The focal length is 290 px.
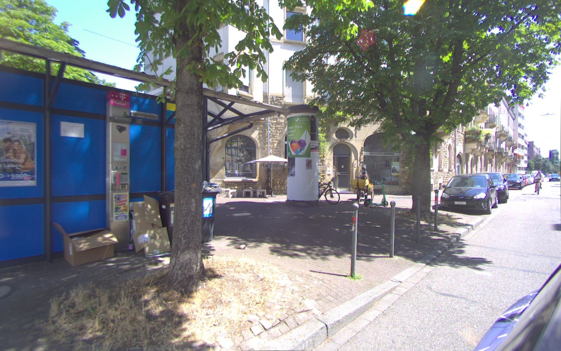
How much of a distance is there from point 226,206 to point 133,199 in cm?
627

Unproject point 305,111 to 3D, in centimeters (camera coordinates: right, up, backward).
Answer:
(116, 239, -1186)

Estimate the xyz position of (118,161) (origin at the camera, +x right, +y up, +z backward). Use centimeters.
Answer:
(-259, 18, -476)

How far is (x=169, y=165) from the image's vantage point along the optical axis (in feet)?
18.6

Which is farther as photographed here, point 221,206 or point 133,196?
point 221,206

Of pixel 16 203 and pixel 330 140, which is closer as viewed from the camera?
pixel 16 203

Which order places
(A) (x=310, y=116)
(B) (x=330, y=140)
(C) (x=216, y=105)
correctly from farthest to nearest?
1. (B) (x=330, y=140)
2. (A) (x=310, y=116)
3. (C) (x=216, y=105)

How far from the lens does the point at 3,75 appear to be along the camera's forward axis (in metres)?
3.93

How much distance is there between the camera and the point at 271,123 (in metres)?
17.1

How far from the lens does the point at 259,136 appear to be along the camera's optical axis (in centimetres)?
1697

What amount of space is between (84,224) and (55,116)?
1655mm

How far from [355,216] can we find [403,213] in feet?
5.45

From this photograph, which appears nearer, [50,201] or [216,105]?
[50,201]

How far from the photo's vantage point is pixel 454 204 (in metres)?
12.0

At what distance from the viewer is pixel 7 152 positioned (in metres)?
3.96

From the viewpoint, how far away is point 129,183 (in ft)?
16.8

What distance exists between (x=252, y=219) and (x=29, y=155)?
5.16 meters

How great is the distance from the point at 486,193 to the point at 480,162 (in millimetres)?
28444

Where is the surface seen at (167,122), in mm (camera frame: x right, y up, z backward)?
(-2097, 918, -5592)

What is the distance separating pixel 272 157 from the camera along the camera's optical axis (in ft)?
50.2

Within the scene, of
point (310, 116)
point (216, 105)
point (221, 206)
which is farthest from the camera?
point (310, 116)

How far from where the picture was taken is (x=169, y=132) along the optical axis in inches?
222

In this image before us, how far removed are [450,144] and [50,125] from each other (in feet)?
91.0
